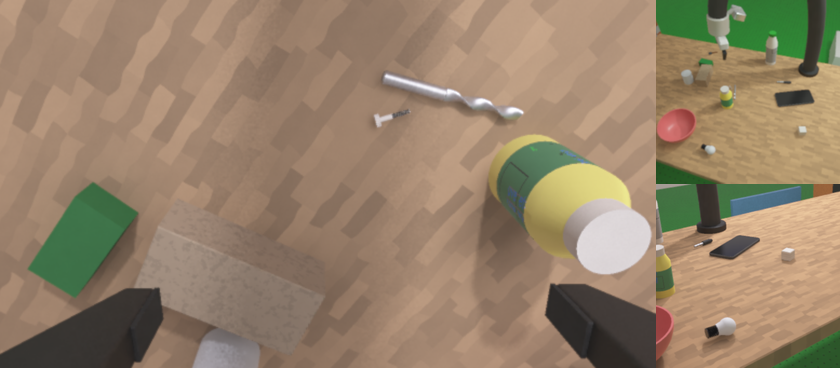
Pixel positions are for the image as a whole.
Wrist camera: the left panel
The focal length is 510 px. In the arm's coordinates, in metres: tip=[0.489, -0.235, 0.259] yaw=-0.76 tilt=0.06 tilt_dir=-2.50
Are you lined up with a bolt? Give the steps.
Bolt: at (389, 117)
Spot straight below the gripper: (333, 134)
Error right in the image ≈ 0.031 m
Error up in the image ≈ 0.011 m
Image right, in the arm's axes = (cos(yaw), sin(yaw)) = (cos(-0.76), sin(-0.76)) = (0.725, -0.689)
Image up, in the arm's axes = (-sin(yaw), cos(yaw)) = (0.689, 0.725)
Move = error right · image right + error up · image up = 0.031 · (0.725, -0.689) + 0.011 · (0.689, 0.725) = (0.030, -0.013) m
Target = tip + move = (0.489, -0.235) + (0.030, -0.013) = (0.519, -0.248) m
Length of the move = √(0.030² + (-0.013)²) = 0.033 m
Lined up (within 0.02 m)? 0.033 ≥ 0.02, so no
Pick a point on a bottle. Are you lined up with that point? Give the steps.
Bottle: at (569, 204)
Spot straight below the gripper: (333, 134)
Error right in the image ≈ 0.102 m
Error up in the image ≈ -0.014 m
Image right, in the arm's axes = (cos(yaw), sin(yaw)) = (cos(-0.76), sin(-0.76)) = (0.725, -0.689)
Image up, in the arm's axes = (-sin(yaw), cos(yaw)) = (0.689, 0.725)
Move = error right · image right + error up · image up = 0.102 · (0.725, -0.689) + (-0.014) · (0.689, 0.725) = (0.064, -0.080) m
Target = tip + move = (0.489, -0.235) + (0.064, -0.080) = (0.553, -0.315) m
Length of the move = √(0.064² + (-0.080)²) = 0.102 m
Lined up (within 0.02 m)? 0.102 ≥ 0.02, so no
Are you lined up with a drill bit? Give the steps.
Drill bit: at (446, 94)
Spot straight below the gripper: (333, 134)
Error right in the image ≈ 0.061 m
Error up in the image ≈ 0.022 m
Image right, in the arm's axes = (cos(yaw), sin(yaw)) = (cos(-0.76), sin(-0.76)) = (0.725, -0.689)
Image up, in the arm's axes = (-sin(yaw), cos(yaw)) = (0.689, 0.725)
Move = error right · image right + error up · image up = 0.061 · (0.725, -0.689) + 0.022 · (0.689, 0.725) = (0.059, -0.026) m
Target = tip + move = (0.489, -0.235) + (0.059, -0.026) = (0.548, -0.261) m
Length of the move = √(0.059² + (-0.026)²) = 0.064 m
Lined up (within 0.02 m)? 0.064 ≥ 0.02, so no
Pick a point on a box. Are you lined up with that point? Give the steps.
Box: at (233, 277)
Spot straight below the gripper: (333, 134)
Error right in the image ≈ -0.057 m
Error up in the image ≈ -0.069 m
Image right, in the arm's axes = (cos(yaw), sin(yaw)) = (cos(-0.76), sin(-0.76)) = (0.725, -0.689)
Image up, in the arm's axes = (-sin(yaw), cos(yaw)) = (0.689, 0.725)
Move = error right · image right + error up · image up = -0.057 · (0.725, -0.689) + (-0.069) · (0.689, 0.725) = (-0.089, -0.011) m
Target = tip + move = (0.489, -0.235) + (-0.089, -0.011) = (0.400, -0.246) m
Length of the move = √((-0.089)² + (-0.011)²) = 0.090 m
Lined up (within 0.02 m)? 0.090 ≥ 0.02, so no
